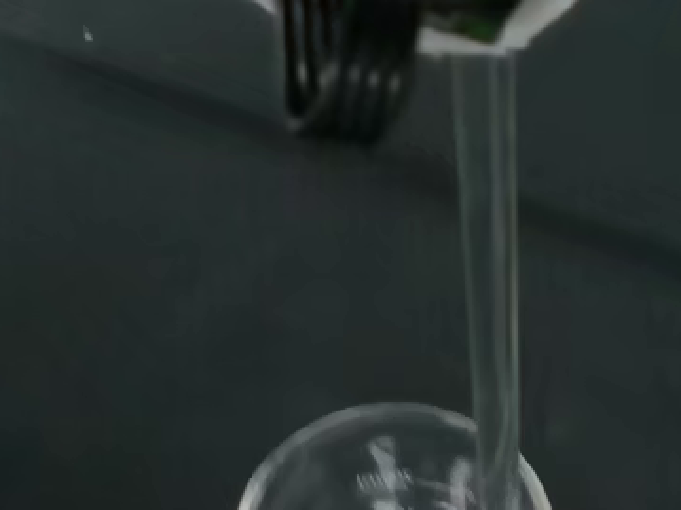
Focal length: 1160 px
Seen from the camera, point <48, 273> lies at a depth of 0.444 metres.
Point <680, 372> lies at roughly 0.387 metres from the camera.
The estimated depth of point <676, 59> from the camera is 0.502 metres.
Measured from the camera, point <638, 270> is 0.420 metres away.
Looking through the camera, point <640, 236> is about 0.432 metres away.
